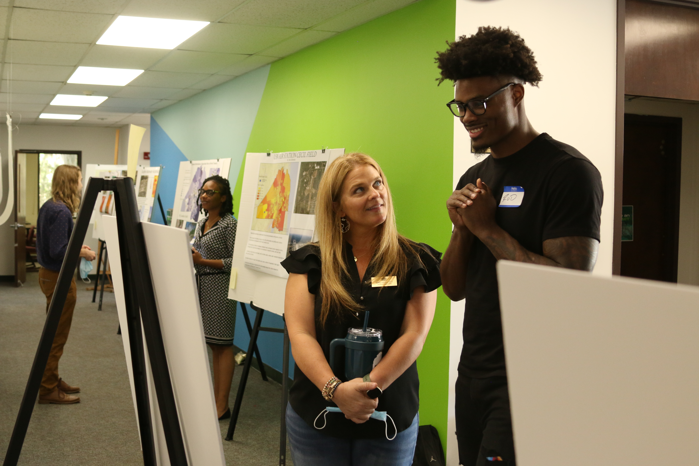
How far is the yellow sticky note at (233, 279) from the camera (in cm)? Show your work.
Endpoints: (234, 267), (231, 289)
True span ≈ 13.5 cm
Span in pixels = √((234 - 231)² + (289 - 267)²) = 22 px
Focal length ≈ 570 px
Distance = focal length × true span / span in pixels = 570 × 13.5 / 22 = 349.8 cm
